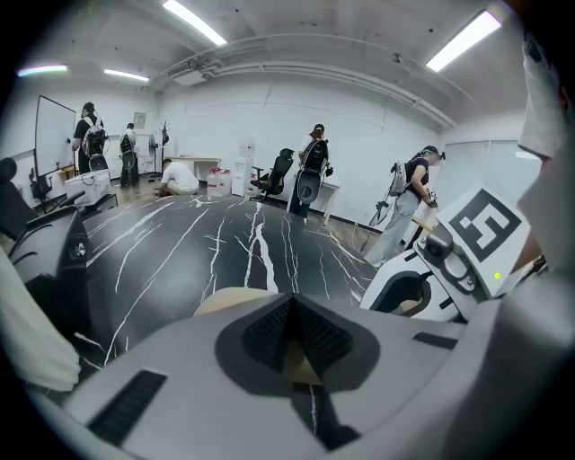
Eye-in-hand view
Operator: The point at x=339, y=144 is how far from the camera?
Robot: Looks like 2288mm.
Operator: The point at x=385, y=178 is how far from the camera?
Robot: Looks like 2304mm.
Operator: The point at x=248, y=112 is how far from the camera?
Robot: Looks like 2342mm.
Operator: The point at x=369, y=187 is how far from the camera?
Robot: Looks like 2444mm.
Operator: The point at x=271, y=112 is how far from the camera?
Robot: Looks like 2281mm.
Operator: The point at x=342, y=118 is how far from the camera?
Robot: Looks like 2081mm.
